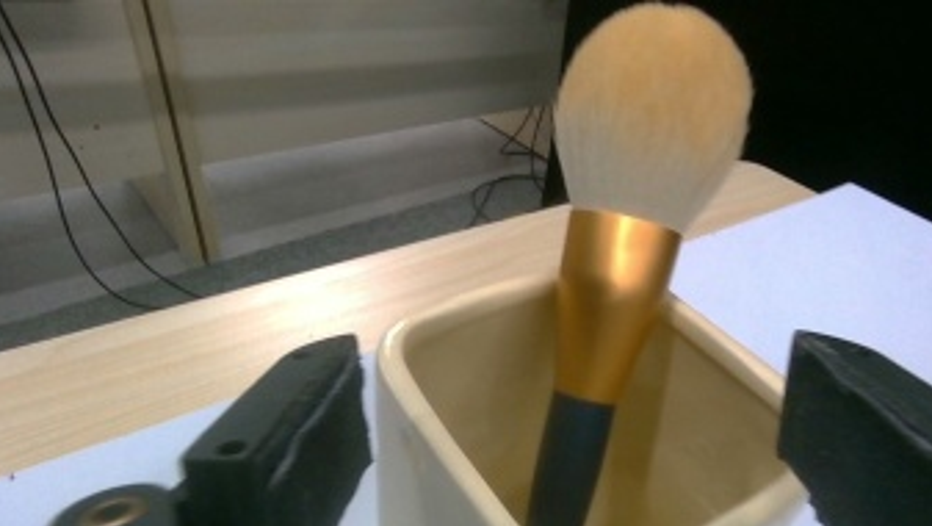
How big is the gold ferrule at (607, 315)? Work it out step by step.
True size ≈ 4.4 cm
Opposite edges: (591, 399), (627, 217)
Size in pixels = √((627 − 591)² + (399 − 217)²) = 186 px
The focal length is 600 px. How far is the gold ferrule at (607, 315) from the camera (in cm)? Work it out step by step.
Distance = focal length × true size ÷ size in pixels = 600 × 4.4 ÷ 186 = 14.2 cm
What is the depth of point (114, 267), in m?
1.287
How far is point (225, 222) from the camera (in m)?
1.467
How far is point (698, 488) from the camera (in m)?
0.166
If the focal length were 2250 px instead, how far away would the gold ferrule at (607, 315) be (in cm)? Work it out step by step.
Distance = focal length × true size ÷ size in pixels = 2250 × 4.4 ÷ 186 = 53.2 cm
